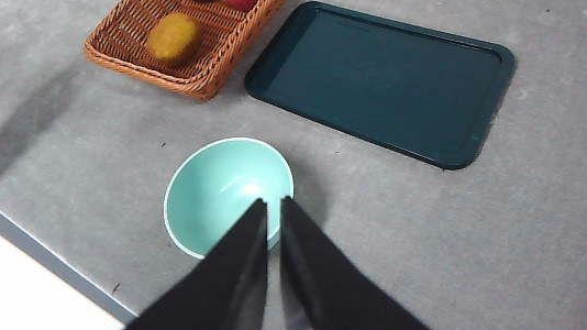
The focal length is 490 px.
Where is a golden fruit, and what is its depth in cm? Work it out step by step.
Pixel: (176, 35)
Edges: (156, 61), (193, 19)
Span in the image = sqrt((193 - 156)**2 + (61 - 19)**2) = 56 px
Real span ~ 7.0 cm
Depth = focal length * real span / span in the image = 490 * 7.0 / 56 = 61.2 cm
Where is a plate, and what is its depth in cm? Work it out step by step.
Pixel: (383, 80)
Edges: (274, 35), (494, 115)
Span in the image = sqrt((494 - 274)**2 + (115 - 35)**2) = 234 px
Real span ~ 27.1 cm
Depth = focal length * real span / span in the image = 490 * 27.1 / 234 = 56.7 cm
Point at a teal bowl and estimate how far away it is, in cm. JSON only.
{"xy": [231, 189], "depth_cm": 48.6}
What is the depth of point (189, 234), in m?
0.44
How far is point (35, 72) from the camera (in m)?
0.69
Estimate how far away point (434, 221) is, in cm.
44.3
